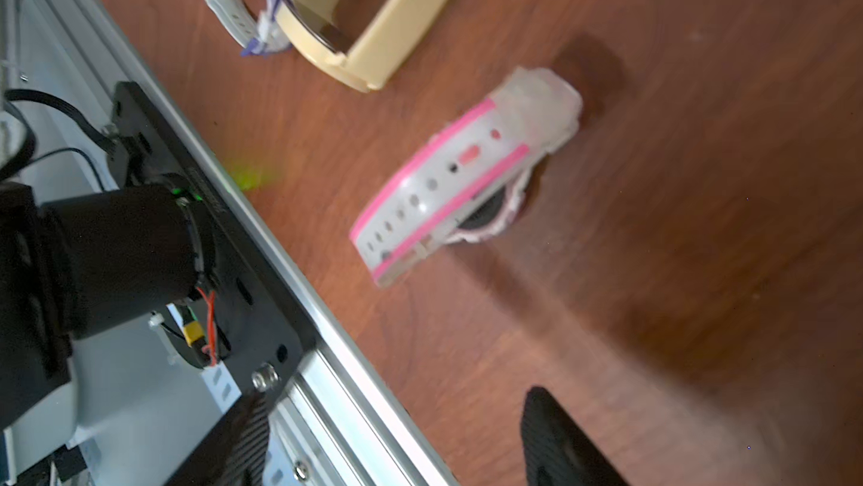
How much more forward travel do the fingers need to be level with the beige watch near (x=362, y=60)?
about 5.9 cm
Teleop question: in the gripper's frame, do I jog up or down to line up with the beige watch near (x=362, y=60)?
up
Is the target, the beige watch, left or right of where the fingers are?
left
